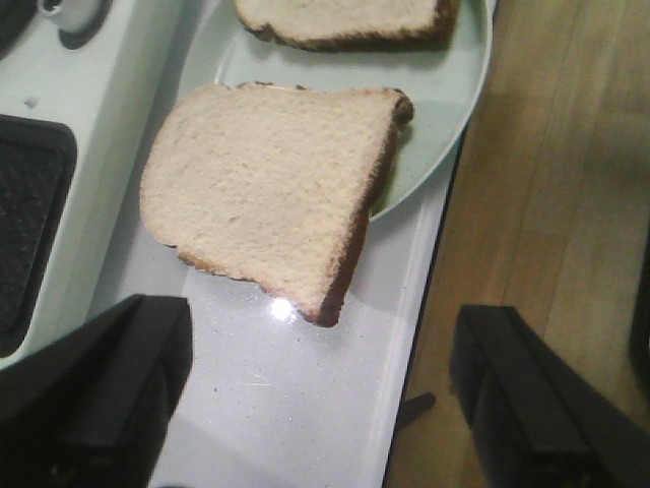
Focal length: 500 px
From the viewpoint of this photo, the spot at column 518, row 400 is 7.9 centimetres away.
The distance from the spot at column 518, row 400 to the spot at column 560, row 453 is 1.1 centimetres.
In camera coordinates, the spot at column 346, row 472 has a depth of 23.5 centimetres.
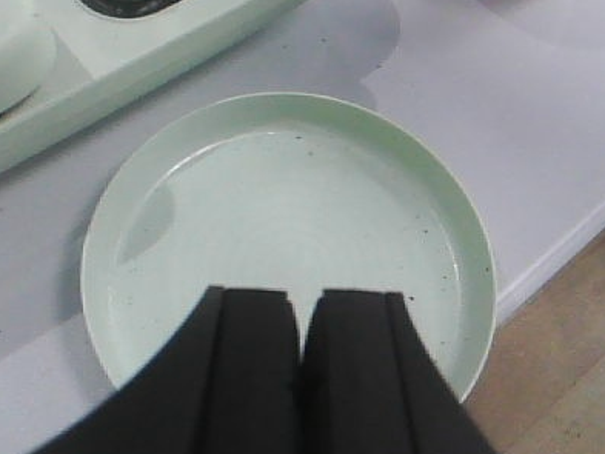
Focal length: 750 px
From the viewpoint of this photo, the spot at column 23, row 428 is 31.7 centimetres away.
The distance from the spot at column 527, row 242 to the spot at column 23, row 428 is 24.9 centimetres.
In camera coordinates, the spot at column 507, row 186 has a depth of 40.0 centimetres.
